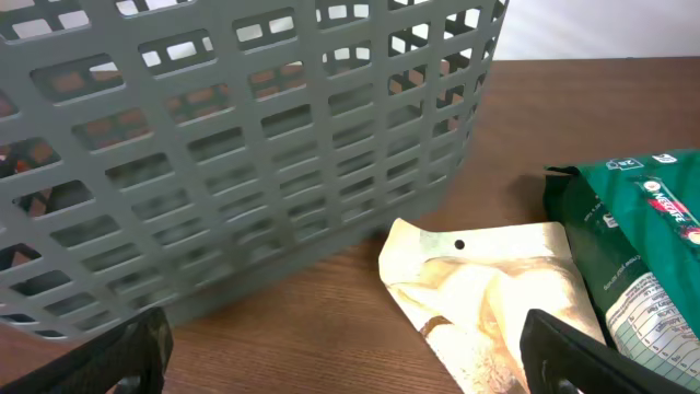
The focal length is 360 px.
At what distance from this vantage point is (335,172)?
221 mm

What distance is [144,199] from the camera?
173 mm

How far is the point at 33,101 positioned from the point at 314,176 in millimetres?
131

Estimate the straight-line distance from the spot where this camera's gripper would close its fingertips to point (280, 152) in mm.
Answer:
118

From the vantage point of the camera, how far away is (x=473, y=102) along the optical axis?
0.244 m

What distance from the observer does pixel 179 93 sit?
0.479ft

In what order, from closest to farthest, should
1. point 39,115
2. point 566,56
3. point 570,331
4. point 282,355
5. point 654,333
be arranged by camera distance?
point 570,331, point 39,115, point 654,333, point 282,355, point 566,56

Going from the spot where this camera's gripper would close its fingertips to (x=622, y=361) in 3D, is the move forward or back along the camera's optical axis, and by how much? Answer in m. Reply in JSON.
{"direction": "back", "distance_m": 0.029}

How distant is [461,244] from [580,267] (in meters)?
0.081

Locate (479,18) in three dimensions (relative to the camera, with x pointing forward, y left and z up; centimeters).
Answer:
(19.5, -7.3, 9.8)

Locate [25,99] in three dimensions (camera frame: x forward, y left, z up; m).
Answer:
(0.123, 0.113, 0.034)

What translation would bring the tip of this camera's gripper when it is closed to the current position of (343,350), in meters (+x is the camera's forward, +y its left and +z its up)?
(0.140, 0.002, -0.068)

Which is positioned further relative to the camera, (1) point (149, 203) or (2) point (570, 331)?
(1) point (149, 203)

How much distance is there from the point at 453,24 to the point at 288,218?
15.0cm

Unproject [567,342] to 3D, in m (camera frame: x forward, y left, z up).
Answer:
(0.075, -0.047, -0.031)

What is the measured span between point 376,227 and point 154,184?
0.578 ft

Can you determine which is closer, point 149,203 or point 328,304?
point 149,203

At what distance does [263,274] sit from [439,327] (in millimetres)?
130

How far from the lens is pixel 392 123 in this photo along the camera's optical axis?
0.216 metres

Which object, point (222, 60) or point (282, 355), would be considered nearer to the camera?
point (222, 60)

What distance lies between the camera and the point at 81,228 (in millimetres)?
168

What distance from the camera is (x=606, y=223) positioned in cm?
21.5

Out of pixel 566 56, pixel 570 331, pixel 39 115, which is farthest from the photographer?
pixel 566 56

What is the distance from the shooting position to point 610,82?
0.459m

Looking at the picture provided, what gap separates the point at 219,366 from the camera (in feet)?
0.780

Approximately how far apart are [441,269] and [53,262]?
0.216 metres

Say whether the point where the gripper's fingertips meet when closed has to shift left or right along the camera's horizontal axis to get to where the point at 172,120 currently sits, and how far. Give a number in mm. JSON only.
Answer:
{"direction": "left", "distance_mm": 75}
